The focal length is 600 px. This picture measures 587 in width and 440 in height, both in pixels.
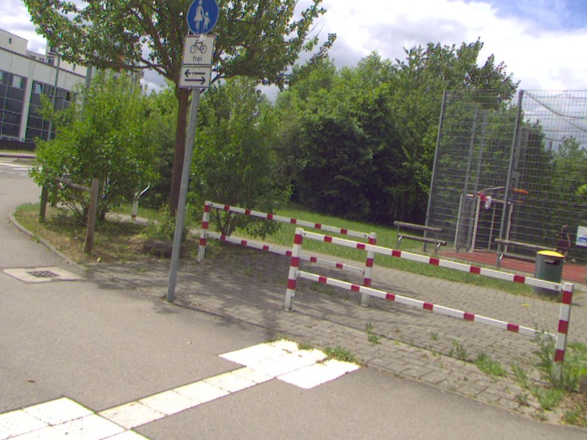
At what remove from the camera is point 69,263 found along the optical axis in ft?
25.8

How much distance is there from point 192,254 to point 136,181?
8.38ft

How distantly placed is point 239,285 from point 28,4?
5815 mm

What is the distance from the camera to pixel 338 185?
29.6 m

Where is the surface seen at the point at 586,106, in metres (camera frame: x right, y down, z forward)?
(8.54, -3.17, 17.23)

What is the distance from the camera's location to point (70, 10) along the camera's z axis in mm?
8239

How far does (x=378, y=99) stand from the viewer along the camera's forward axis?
94.2 ft

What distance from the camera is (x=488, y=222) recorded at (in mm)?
24693

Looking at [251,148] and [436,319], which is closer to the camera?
[436,319]

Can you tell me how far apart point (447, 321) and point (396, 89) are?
2883cm

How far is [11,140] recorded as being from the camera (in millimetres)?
52481

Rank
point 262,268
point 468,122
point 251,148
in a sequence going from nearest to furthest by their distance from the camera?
1. point 262,268
2. point 251,148
3. point 468,122

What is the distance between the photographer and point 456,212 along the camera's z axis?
25.7m

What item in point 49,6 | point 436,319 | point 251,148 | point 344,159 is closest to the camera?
point 436,319

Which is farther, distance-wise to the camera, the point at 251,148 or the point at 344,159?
the point at 344,159

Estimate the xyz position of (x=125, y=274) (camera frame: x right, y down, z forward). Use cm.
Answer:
(-211, 66, 760)

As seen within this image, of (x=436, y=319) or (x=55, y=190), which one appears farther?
(x=55, y=190)

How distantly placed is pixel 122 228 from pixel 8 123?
56245mm

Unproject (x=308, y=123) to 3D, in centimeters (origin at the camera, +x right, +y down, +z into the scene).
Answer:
(74, -447, 2860)

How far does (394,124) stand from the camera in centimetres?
2881

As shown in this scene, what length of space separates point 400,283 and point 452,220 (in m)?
16.2

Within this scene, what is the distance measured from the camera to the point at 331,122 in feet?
94.2

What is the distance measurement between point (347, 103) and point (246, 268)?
70.8 feet
